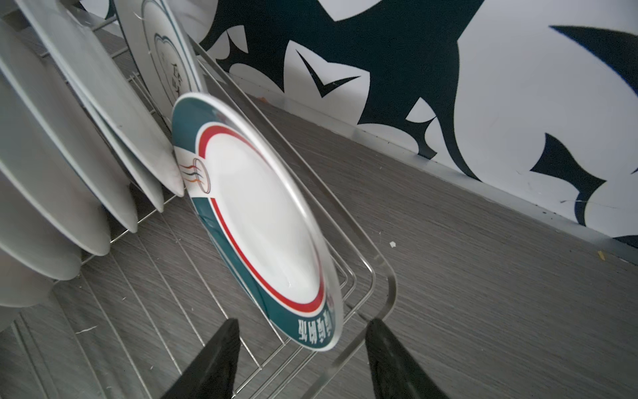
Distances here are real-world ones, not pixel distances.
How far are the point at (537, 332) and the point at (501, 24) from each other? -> roughly 12.1 in
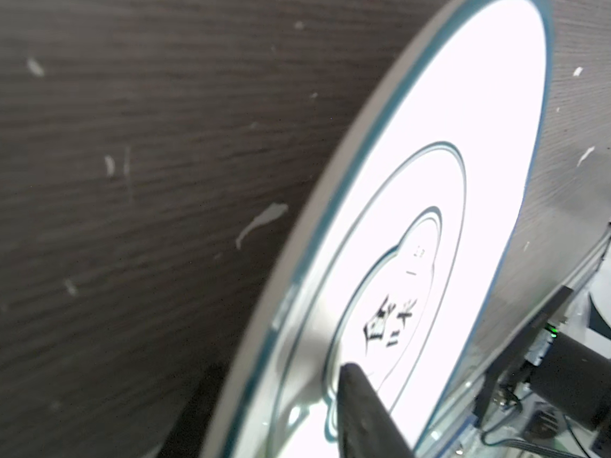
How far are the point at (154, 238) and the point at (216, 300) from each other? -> roughly 1.0 in
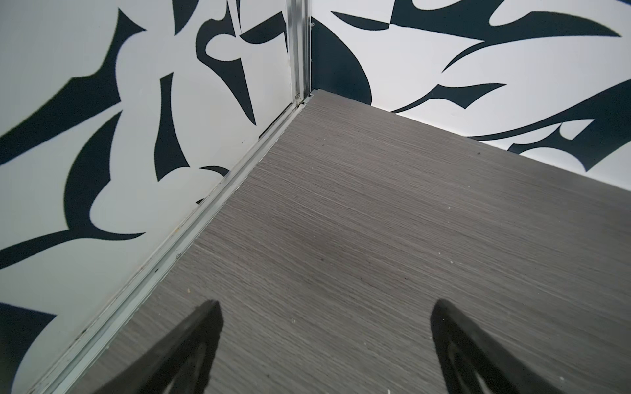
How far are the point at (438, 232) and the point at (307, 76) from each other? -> roughly 14.8 in
